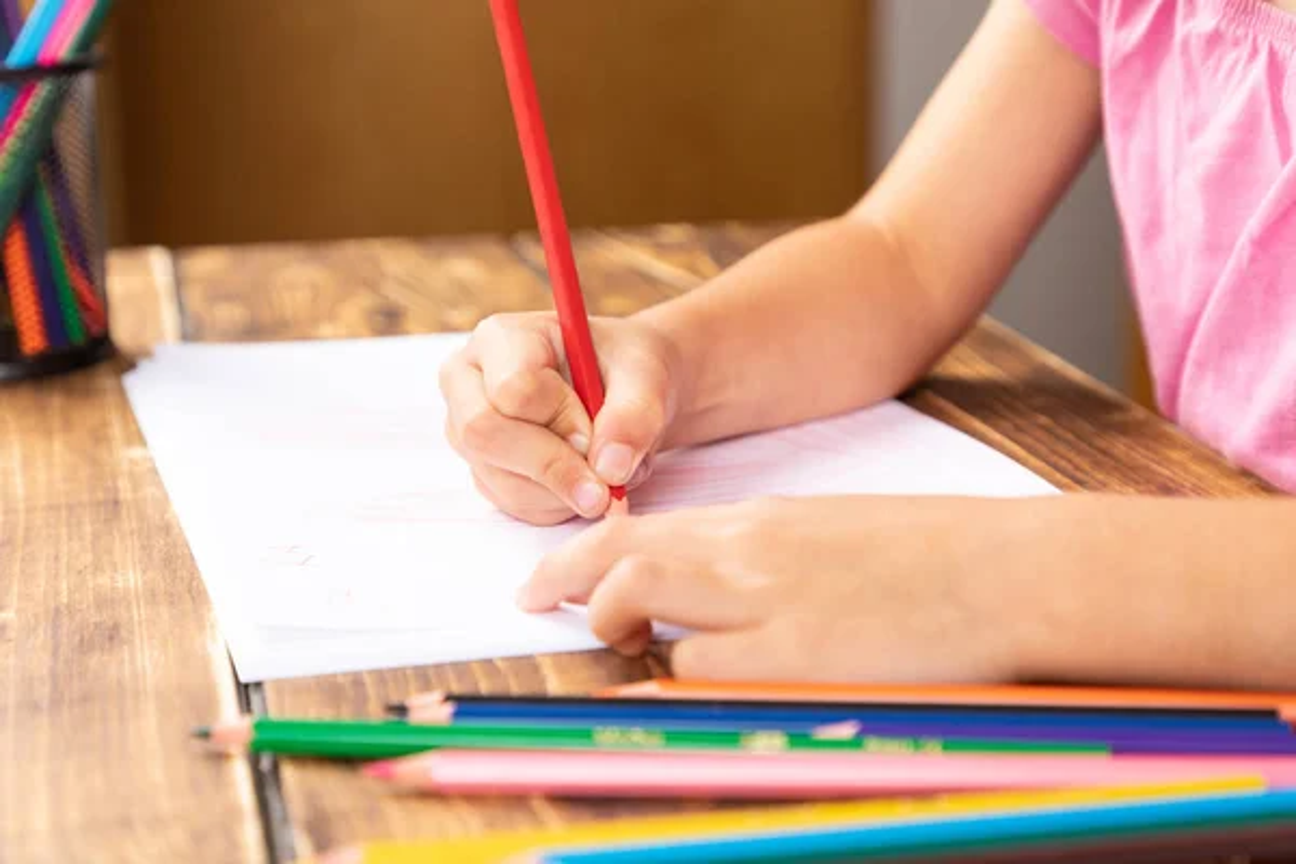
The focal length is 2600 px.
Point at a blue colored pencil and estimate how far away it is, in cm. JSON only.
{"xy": [847, 711], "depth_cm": 48.9}
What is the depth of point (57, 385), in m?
0.80
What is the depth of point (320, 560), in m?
0.61
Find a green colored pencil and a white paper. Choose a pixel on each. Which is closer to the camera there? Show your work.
Green colored pencil: pixel (577, 737), depth ≈ 48.0 cm
White paper: pixel (411, 517), depth ≈ 65.0 cm
Depths: 48.0 < 65.0
Closer to the camera: green colored pencil
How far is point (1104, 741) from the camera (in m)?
0.48
